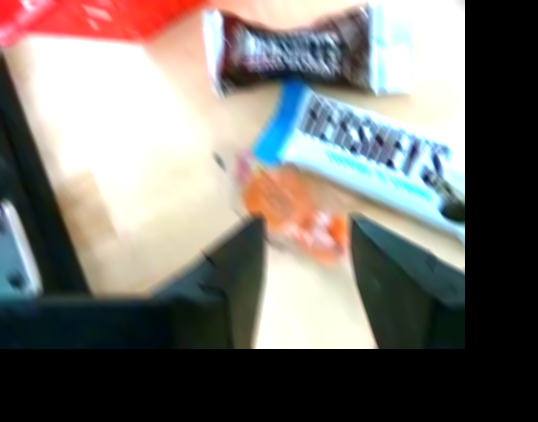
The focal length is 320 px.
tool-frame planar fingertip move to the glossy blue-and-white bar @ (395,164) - 3.0 cm right, then 2.0 cm up
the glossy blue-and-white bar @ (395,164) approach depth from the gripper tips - 0.8 cm
